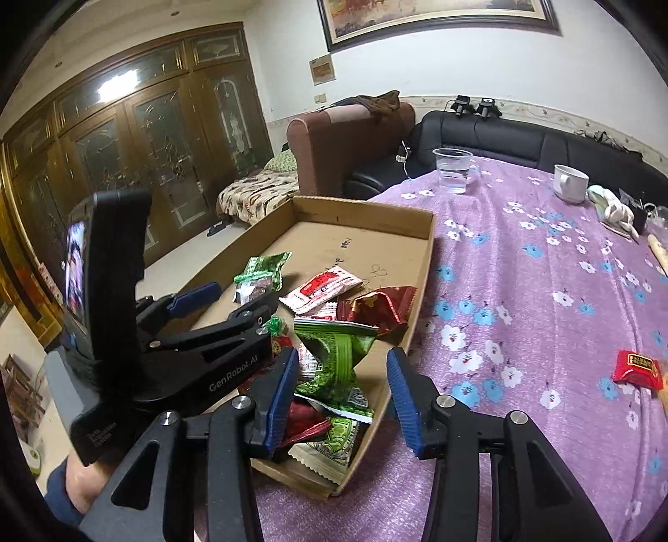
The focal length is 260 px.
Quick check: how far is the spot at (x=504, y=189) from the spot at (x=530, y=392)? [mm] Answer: 433
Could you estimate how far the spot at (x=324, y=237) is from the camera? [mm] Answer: 325
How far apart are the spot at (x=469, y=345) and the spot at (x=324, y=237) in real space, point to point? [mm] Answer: 220
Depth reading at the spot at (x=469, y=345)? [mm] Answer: 176
